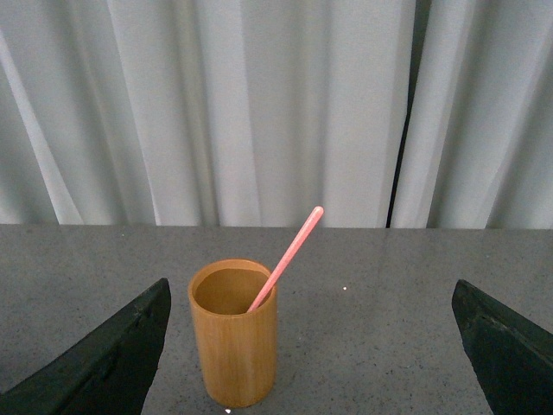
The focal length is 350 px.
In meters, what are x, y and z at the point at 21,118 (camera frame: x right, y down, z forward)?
(-0.424, -0.155, 0.565)

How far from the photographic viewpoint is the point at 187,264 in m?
0.551

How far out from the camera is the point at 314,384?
0.368m

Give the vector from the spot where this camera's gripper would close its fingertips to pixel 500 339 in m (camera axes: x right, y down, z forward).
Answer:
(0.045, 0.007, -0.020)

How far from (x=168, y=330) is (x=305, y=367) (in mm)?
176

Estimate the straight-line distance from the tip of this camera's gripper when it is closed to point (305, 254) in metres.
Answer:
0.475

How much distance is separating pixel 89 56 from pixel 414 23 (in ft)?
1.638

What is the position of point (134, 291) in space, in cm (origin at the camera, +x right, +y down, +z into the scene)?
(-20.7, 11.5, 49.7)

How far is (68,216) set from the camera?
0.650 metres

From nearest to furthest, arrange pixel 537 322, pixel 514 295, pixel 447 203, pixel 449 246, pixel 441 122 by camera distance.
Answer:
pixel 537 322 < pixel 514 295 < pixel 441 122 < pixel 449 246 < pixel 447 203

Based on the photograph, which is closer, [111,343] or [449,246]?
[111,343]

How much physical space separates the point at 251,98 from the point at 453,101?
0.319 m

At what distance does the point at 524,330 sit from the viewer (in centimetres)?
7.6

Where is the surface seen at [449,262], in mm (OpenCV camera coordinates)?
(278, 81, 551)

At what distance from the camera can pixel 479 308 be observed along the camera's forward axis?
0.087 meters

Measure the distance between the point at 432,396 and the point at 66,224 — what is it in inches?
26.34

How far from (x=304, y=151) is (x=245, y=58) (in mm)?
188

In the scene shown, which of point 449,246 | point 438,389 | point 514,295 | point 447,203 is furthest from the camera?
point 447,203

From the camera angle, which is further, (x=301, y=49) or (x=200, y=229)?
(x=200, y=229)

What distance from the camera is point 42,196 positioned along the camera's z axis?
66.0cm

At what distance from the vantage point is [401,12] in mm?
455

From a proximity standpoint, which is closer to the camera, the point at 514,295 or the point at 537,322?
the point at 537,322

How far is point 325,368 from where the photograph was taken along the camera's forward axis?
0.384m

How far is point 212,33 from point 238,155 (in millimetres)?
183

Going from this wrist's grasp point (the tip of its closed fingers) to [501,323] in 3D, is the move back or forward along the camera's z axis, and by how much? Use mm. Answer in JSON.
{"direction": "back", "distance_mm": 21}

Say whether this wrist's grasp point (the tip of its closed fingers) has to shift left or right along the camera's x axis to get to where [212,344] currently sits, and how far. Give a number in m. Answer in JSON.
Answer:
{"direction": "left", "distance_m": 0.065}

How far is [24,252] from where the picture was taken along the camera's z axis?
23.08 inches
